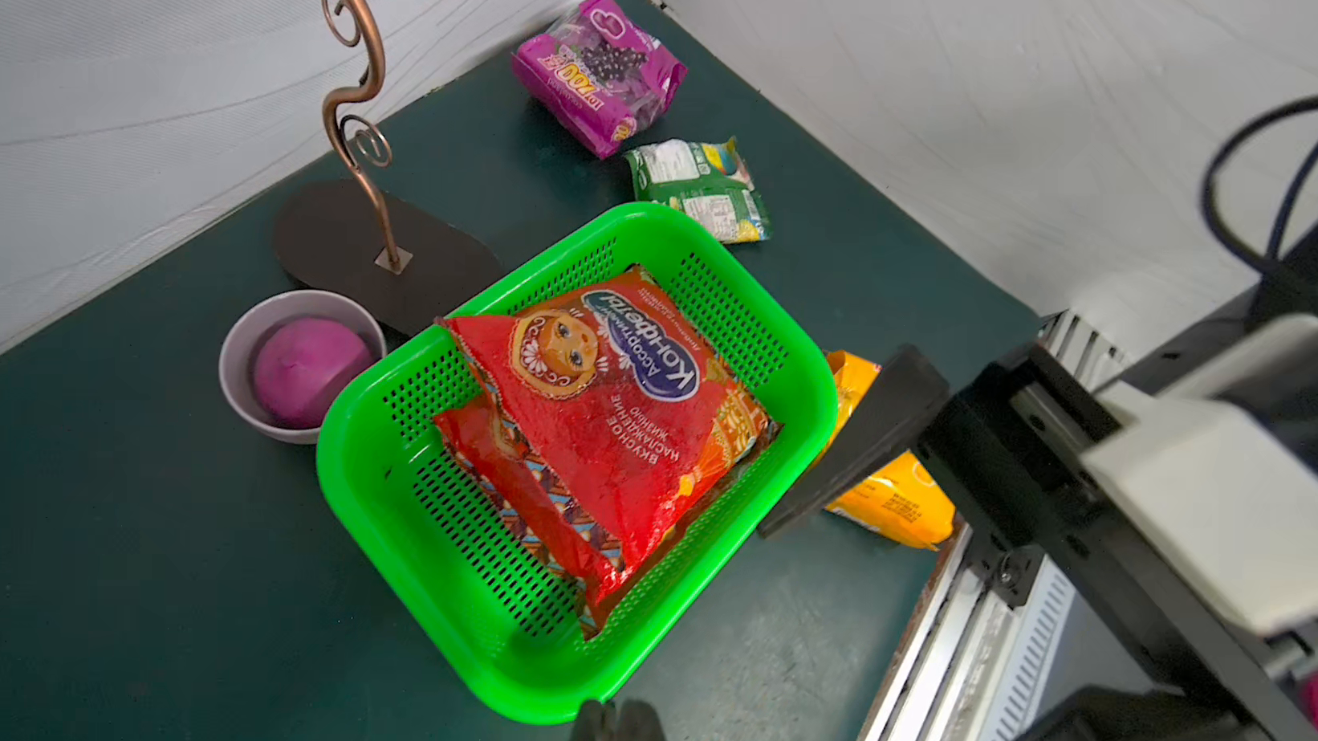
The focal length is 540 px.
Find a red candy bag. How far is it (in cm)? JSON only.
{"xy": [624, 419], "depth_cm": 42.0}
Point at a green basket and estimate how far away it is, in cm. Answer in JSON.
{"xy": [486, 600], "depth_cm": 43.7}
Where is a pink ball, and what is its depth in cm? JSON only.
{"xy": [315, 356], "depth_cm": 39.8}
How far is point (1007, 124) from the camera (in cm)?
63.1
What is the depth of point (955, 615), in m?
0.530
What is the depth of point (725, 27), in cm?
76.2
